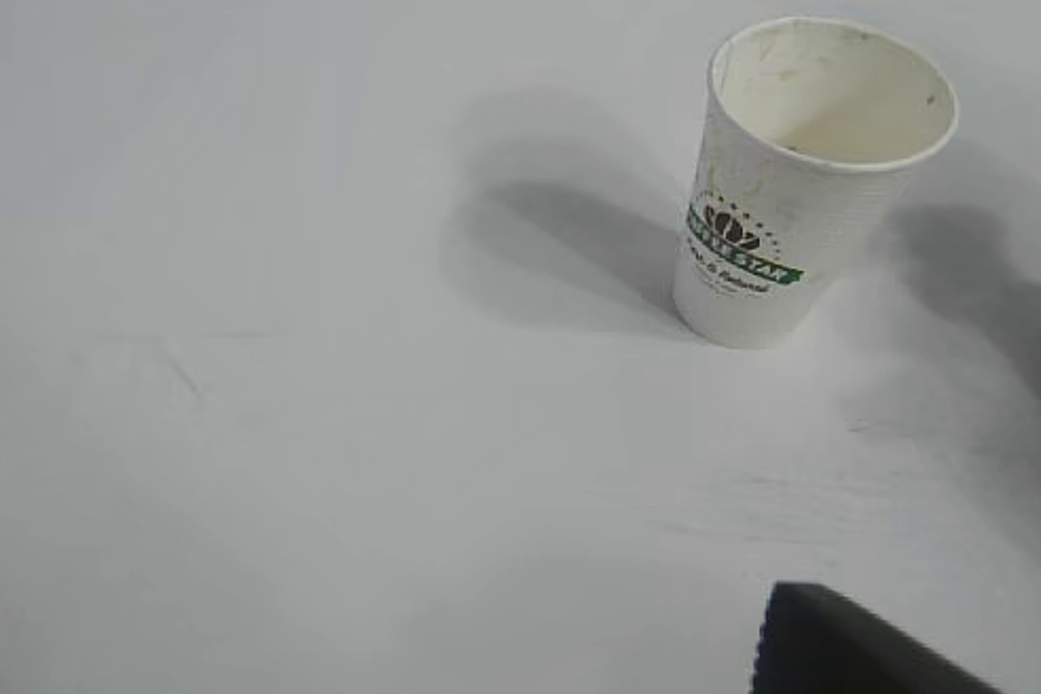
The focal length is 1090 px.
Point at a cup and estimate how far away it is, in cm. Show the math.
Position in the image: (828, 111)
Edge pixels: (707, 110), (861, 235)
Span in pixels = √((861 - 707)² + (235 - 110)²) = 198 px
True span ≈ 7.6 cm
Depth = focal length × true span / span in pixels = 1090 × 7.6 / 198 = 41.8 cm
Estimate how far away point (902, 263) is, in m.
0.518
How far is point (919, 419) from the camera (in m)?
0.463
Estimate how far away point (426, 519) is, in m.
0.429
